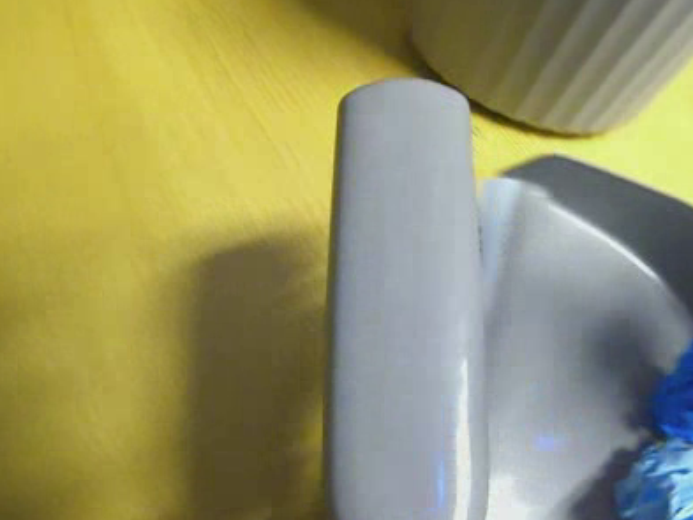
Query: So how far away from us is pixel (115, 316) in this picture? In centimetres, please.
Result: 23.0 centimetres.
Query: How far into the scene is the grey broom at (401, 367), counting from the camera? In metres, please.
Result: 0.119 metres.
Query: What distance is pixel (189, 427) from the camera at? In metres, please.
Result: 0.214 metres.
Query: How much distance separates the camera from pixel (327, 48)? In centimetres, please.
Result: 33.2 centimetres.
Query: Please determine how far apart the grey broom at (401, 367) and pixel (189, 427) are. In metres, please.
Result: 0.131 metres.
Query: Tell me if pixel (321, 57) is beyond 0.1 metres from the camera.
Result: Yes.
